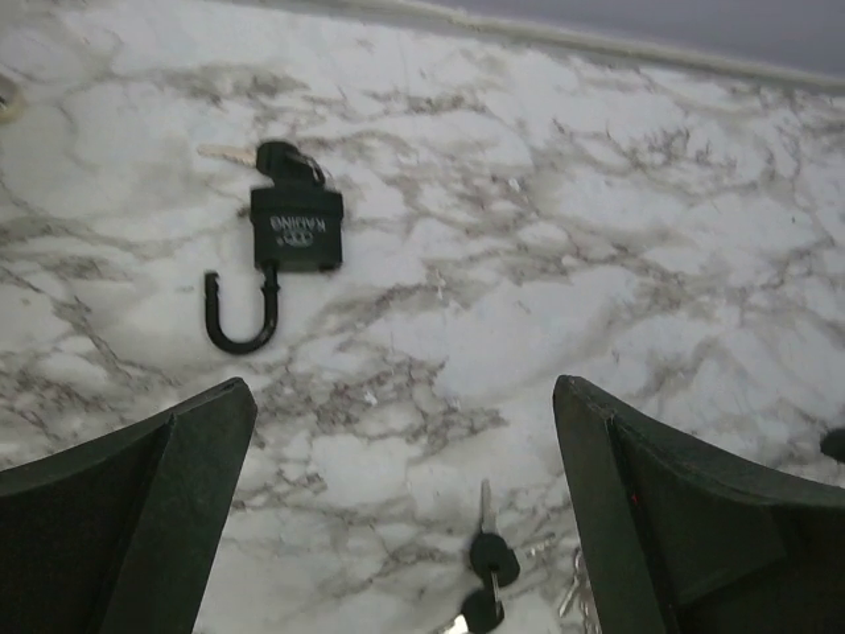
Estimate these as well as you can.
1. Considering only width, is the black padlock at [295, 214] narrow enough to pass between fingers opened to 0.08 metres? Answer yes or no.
Yes
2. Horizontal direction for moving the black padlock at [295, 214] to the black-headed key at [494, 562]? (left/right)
right
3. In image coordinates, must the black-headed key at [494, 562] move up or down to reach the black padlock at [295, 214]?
up
